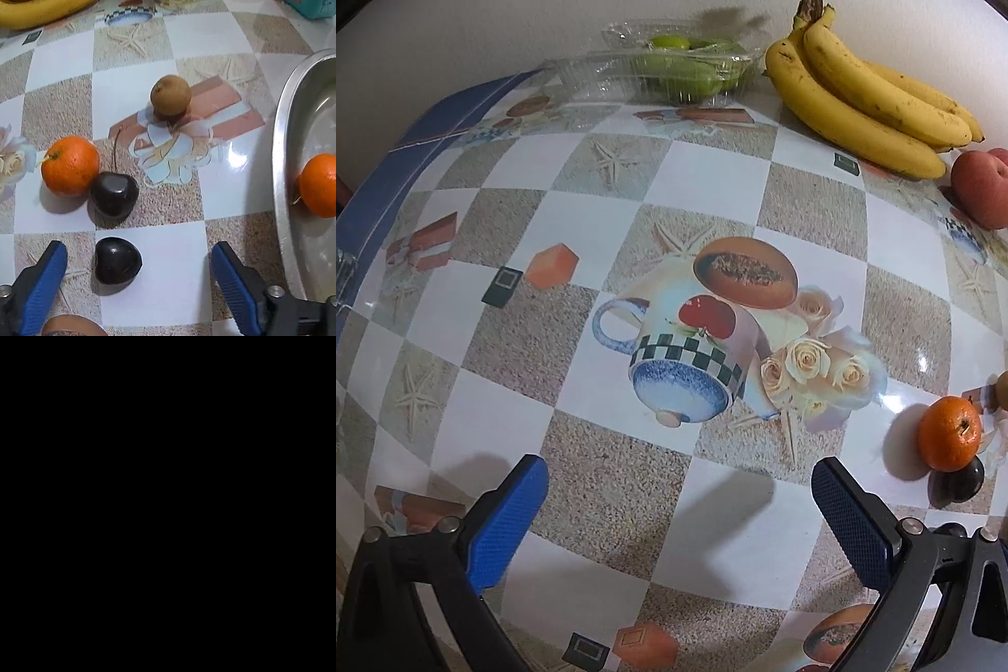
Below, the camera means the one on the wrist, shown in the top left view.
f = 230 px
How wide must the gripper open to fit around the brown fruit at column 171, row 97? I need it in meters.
0.025 meters
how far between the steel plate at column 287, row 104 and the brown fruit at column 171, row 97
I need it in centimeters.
6.8 centimeters
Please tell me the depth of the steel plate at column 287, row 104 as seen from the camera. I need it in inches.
4.1 inches
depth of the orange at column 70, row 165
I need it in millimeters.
124 millimeters
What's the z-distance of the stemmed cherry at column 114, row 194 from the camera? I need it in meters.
0.125 meters
